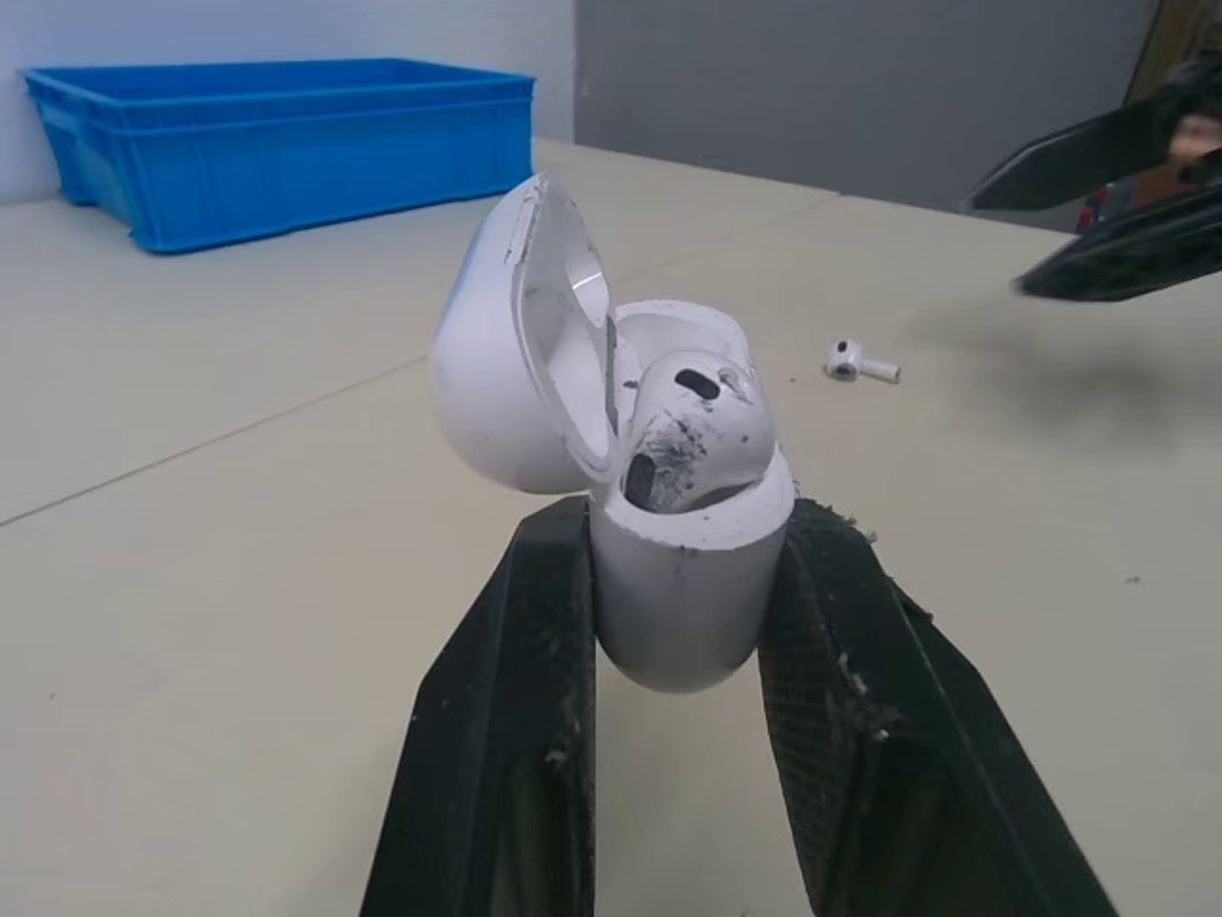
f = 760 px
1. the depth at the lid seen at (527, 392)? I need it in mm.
67 mm
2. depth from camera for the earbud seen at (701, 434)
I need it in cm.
6.9 cm
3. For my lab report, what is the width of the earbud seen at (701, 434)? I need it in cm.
1.4 cm
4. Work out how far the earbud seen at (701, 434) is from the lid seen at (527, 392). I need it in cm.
1.6 cm
